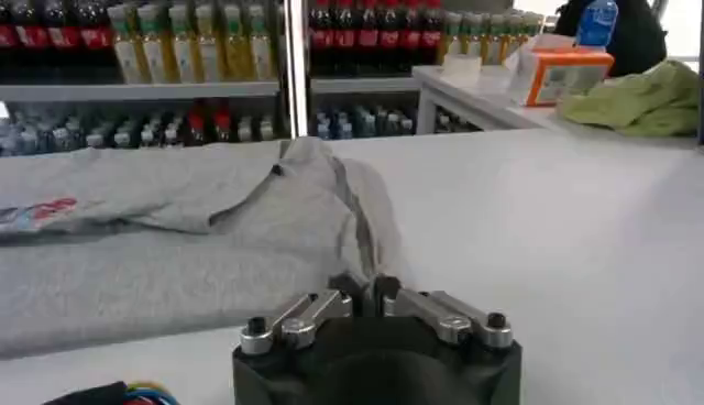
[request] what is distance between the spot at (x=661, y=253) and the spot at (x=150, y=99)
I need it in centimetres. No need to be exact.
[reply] 119 centimetres.
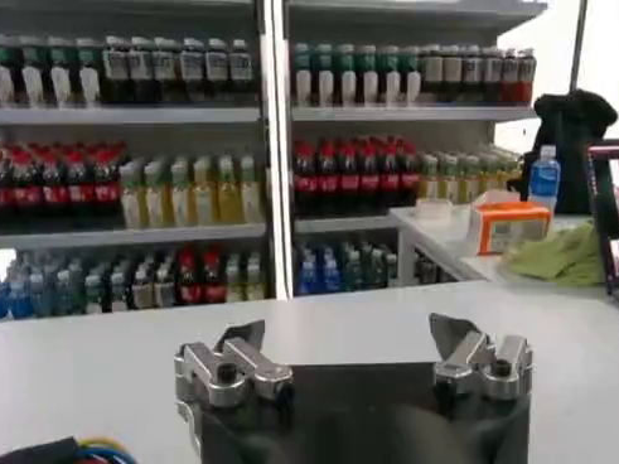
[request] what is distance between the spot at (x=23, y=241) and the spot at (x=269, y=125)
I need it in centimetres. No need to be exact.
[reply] 80 centimetres.
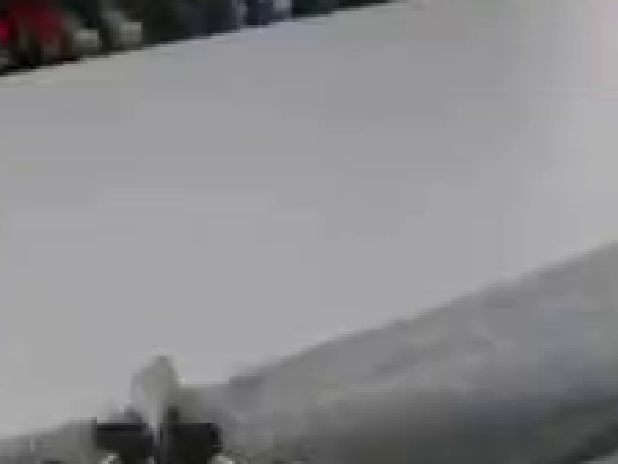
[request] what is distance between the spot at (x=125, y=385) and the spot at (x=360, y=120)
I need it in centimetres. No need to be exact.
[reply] 24 centimetres.
